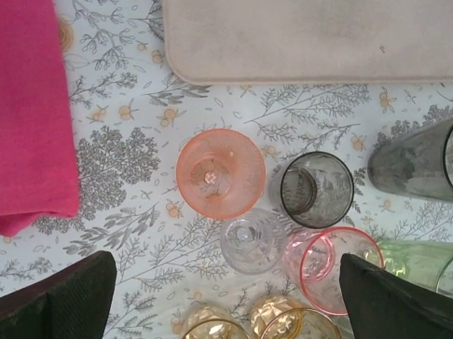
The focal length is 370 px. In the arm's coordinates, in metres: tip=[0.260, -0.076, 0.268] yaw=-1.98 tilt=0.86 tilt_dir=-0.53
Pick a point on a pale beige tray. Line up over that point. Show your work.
Pale beige tray: pixel (227, 36)
Spot straight below the gripper: (195, 226)
Offset right in the image ≈ 0.035 m
Offset up in the image ≈ 0.209 m
Image right, in the arm's axes = (cos(yaw), sin(yaw)) = (cos(-1.98), sin(-1.98)) = (-0.398, -0.917)
Image up, in the arm's axes = (-sin(yaw), cos(yaw)) = (0.917, -0.398)
Move = offset right * image right + offset up * image up = 0.035 * (-0.398, -0.917) + 0.209 * (0.917, -0.398) = (0.178, -0.115) m
Target = tip + move = (0.260, -0.076) + (0.178, -0.115) = (0.438, -0.191) m
Distance to move = sqrt(0.178^2 + (-0.115)^2) = 0.212 m
Lined up already (within 0.02 m)? 0.212 >= 0.02, so no
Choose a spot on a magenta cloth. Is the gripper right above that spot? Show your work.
Magenta cloth: pixel (4, 169)
Spot straight below the gripper: (195, 226)
Offset right in the image ≈ -0.182 m
Offset up in the image ≈ 0.058 m
Image right, in the arm's axes = (cos(yaw), sin(yaw)) = (cos(-1.98), sin(-1.98)) = (-0.398, -0.917)
Image up, in the arm's axes = (-sin(yaw), cos(yaw)) = (0.917, -0.398)
Move = offset right * image right + offset up * image up = -0.182 * (-0.398, -0.917) + 0.058 * (0.917, -0.398) = (0.126, 0.144) m
Target = tip + move = (0.260, -0.076) + (0.126, 0.144) = (0.386, 0.068) m
Distance to move = sqrt(0.126^2 + 0.144^2) = 0.191 m
Lined up (within 0.02 m)? 0.191 >= 0.02, so no
